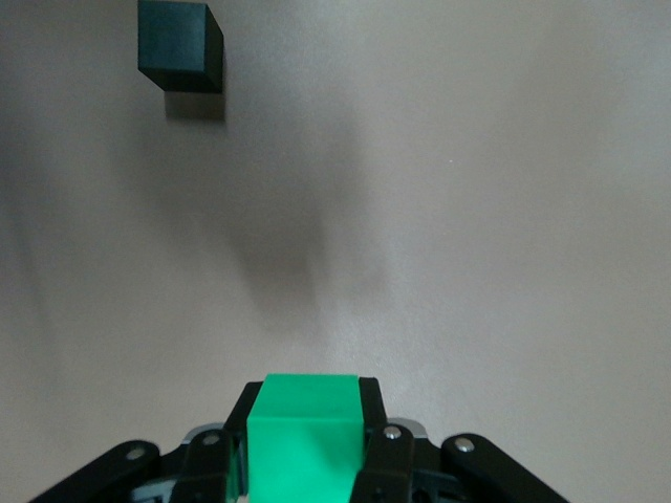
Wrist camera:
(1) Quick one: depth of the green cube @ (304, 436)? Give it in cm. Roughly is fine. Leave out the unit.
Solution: 12
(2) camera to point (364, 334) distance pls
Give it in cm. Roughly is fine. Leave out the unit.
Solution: 25
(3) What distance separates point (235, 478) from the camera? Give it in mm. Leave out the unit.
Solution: 111
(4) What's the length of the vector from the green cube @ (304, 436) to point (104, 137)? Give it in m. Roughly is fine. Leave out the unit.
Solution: 0.21
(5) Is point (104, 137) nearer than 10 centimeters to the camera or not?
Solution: nope
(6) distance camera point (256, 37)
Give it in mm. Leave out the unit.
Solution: 237
